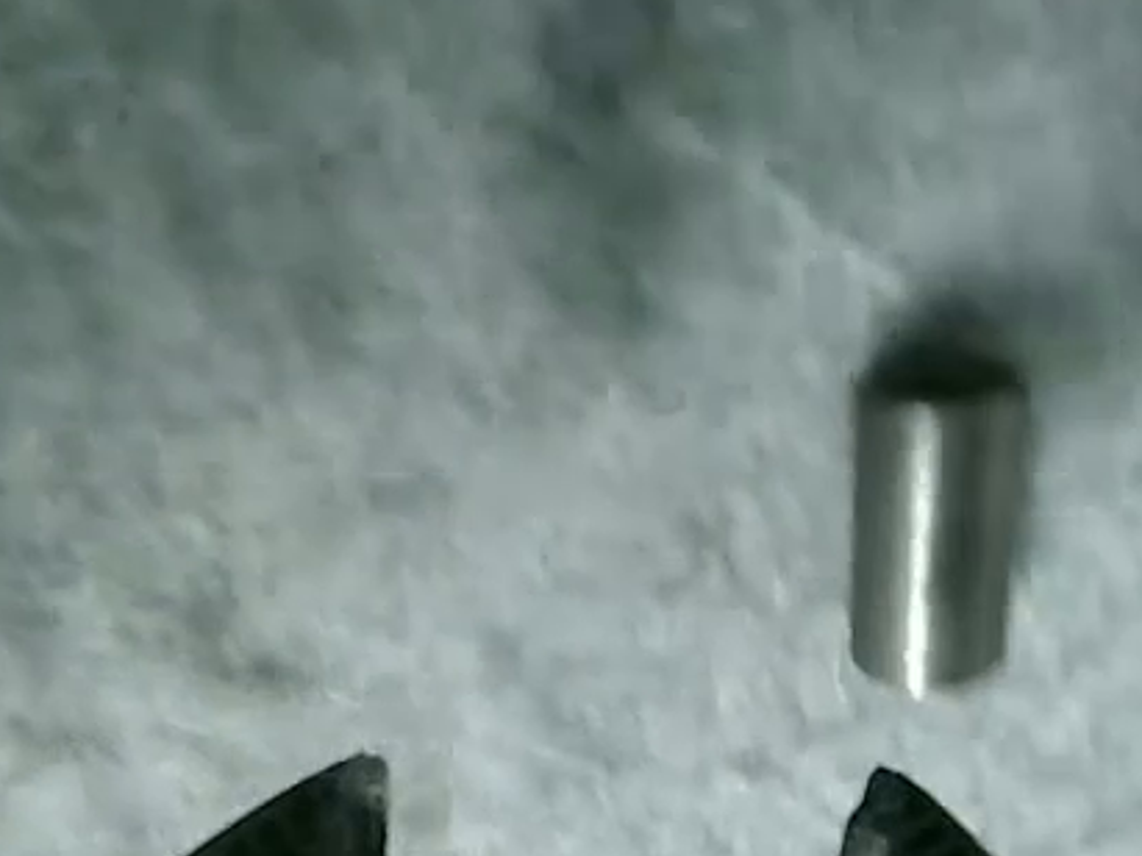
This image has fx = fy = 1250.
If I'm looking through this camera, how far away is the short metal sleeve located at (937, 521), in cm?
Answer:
13.4 centimeters
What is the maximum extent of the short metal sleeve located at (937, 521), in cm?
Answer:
3.8 centimeters
